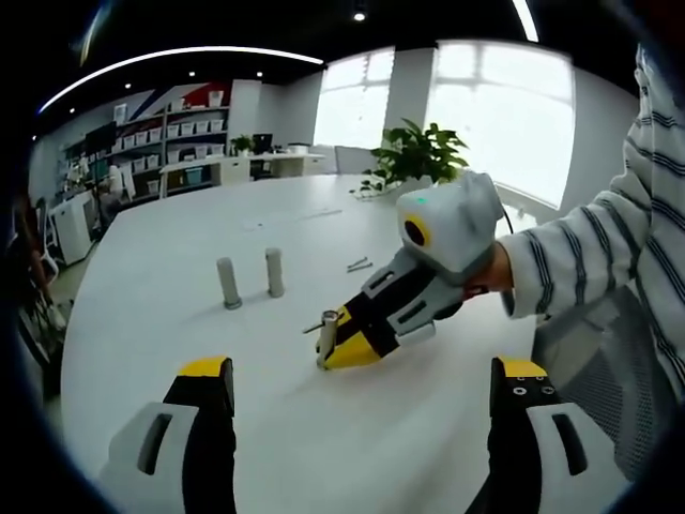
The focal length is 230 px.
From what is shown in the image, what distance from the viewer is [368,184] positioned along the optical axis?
81.3cm

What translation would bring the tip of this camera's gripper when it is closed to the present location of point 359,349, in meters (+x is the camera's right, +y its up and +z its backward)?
(-0.003, -0.013, -0.062)

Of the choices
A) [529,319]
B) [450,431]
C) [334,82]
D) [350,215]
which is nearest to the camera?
[450,431]

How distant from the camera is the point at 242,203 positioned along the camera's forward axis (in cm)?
64.0

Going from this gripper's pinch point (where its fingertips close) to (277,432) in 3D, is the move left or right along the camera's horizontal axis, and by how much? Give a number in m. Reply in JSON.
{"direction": "left", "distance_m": 0.071}

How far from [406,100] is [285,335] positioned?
3.088 metres

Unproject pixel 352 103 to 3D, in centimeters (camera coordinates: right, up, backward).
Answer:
(-9.1, 259.0, -305.9)

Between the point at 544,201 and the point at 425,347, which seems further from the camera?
the point at 544,201

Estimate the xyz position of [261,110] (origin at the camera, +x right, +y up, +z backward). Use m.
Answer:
(-2.207, 3.461, -4.016)

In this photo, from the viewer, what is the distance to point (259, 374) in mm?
189

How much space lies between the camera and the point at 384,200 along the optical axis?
863 mm

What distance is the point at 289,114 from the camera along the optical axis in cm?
420.1

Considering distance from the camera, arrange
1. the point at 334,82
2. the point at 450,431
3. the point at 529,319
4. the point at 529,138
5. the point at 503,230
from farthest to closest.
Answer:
the point at 334,82 → the point at 529,138 → the point at 503,230 → the point at 529,319 → the point at 450,431

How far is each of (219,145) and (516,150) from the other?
4.956m

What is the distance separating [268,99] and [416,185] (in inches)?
205.45

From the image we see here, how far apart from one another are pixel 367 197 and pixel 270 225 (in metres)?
0.463

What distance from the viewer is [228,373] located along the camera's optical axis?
8.8 cm

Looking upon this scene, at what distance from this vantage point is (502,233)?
0.752 m

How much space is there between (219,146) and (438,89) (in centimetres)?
407.4

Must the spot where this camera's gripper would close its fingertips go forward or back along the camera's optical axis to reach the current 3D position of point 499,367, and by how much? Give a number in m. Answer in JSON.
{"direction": "back", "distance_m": 0.026}

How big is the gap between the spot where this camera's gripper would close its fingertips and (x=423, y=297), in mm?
90

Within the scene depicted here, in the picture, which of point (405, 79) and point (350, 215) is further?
point (405, 79)

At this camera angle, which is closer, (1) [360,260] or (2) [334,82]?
(1) [360,260]

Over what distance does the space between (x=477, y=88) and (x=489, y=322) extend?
2732mm

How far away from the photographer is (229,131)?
12.002 feet

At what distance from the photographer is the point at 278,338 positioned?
0.766 ft

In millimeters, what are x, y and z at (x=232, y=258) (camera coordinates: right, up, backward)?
(-224, 7, -364)
